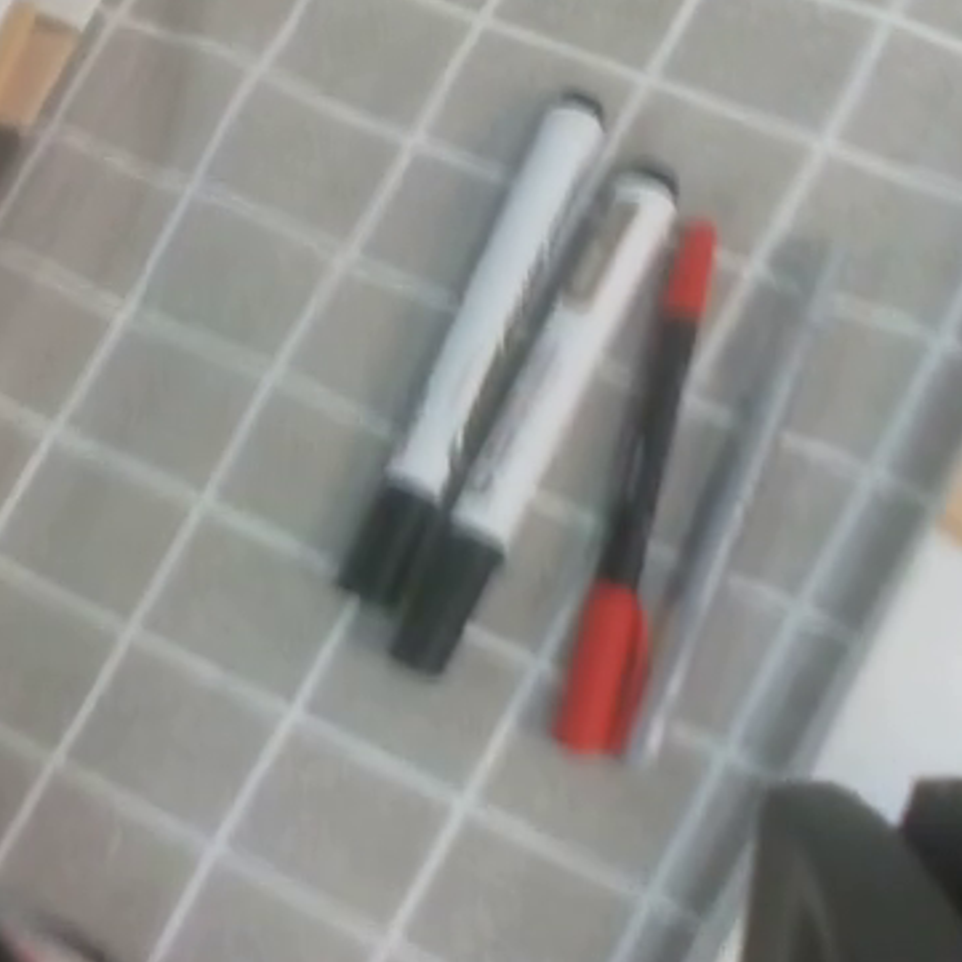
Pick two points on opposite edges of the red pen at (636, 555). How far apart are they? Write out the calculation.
Actual size ≈ 13.4 cm
Edges: (585, 753), (716, 248)
Size in pixels = √((716 − 585)² + (753 − 248)²) = 522 px
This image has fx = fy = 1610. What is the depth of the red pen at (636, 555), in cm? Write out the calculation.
Distance = focal length × actual size ÷ size in pixels = 1610 × 13.4 ÷ 522 = 41.3 cm
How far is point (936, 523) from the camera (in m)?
0.37
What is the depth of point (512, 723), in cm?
39.0
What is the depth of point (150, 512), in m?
0.42
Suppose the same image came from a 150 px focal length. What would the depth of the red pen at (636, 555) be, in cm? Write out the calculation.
Distance = focal length × actual size ÷ size in pixels = 150 × 13.4 ÷ 522 = 3.9 cm
